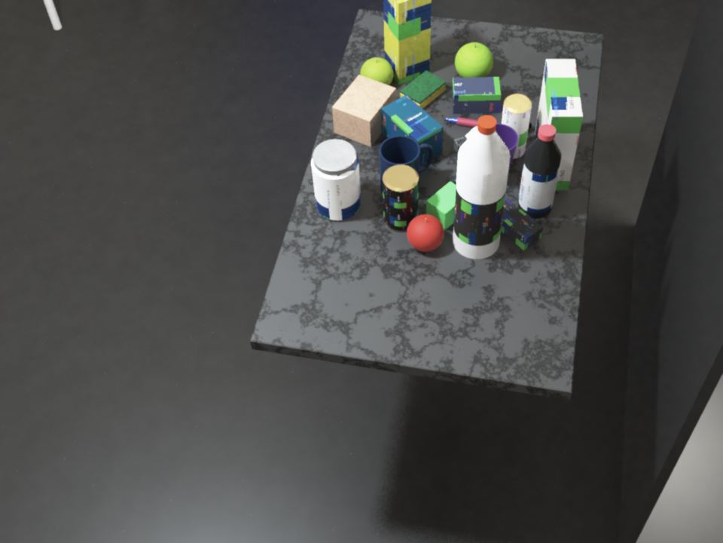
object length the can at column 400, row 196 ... 0.4 ft
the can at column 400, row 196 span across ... 0.2 ft
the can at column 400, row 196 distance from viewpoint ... 5.7 ft
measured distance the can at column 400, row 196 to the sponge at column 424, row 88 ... 1.3 ft
